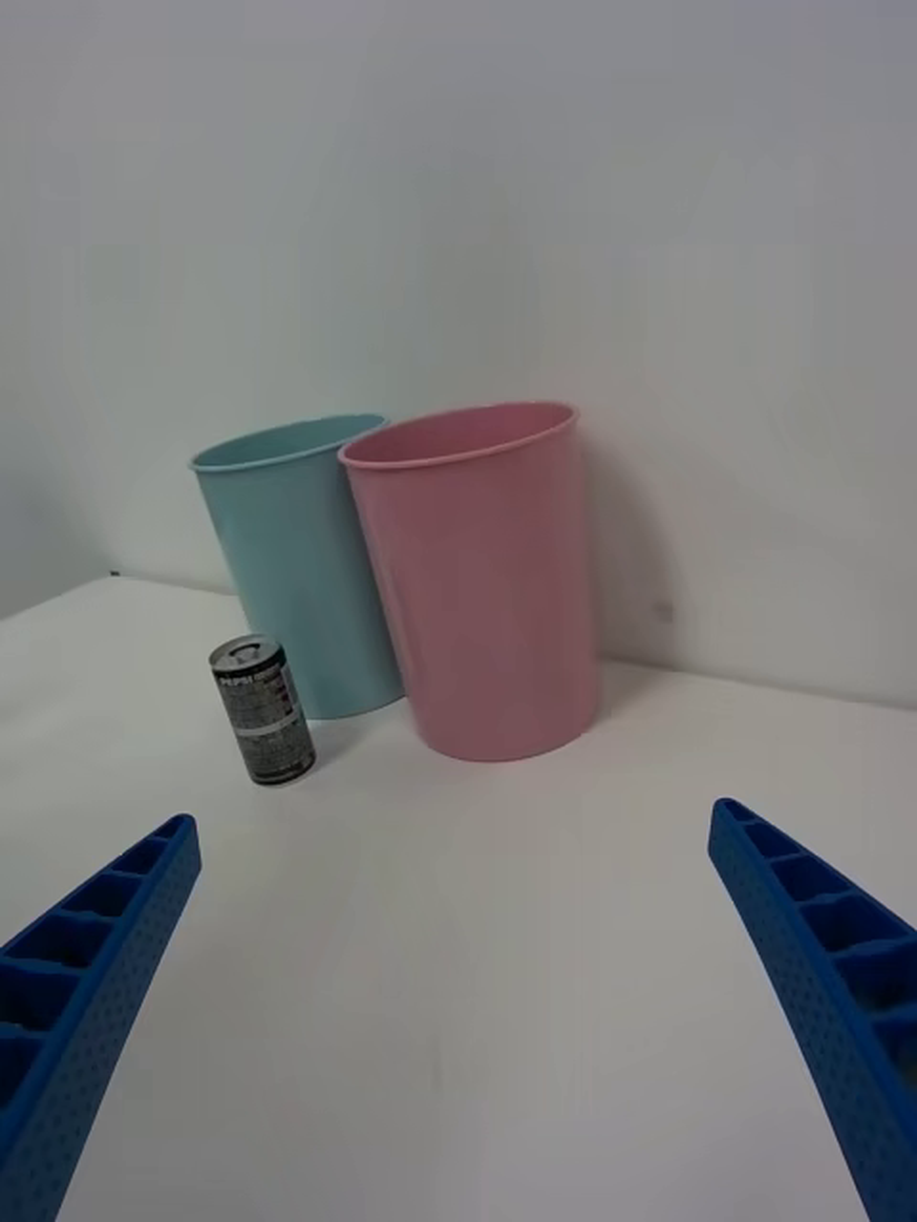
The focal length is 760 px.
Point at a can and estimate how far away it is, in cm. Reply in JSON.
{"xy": [262, 711], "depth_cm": 52.7}
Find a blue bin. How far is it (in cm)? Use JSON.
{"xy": [308, 562], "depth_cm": 56.8}
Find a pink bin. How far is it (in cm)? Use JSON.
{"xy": [486, 573], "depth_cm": 47.0}
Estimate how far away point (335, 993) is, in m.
0.379
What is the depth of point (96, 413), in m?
0.968
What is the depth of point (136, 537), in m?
1.047
